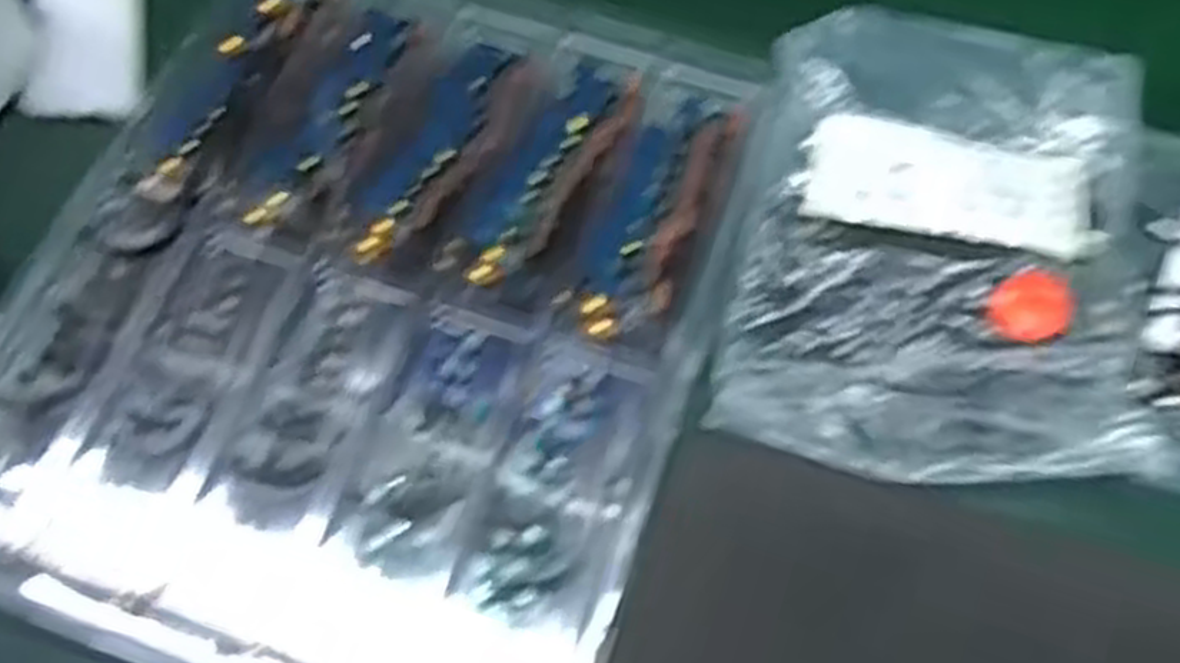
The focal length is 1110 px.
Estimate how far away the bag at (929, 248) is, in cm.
40.1
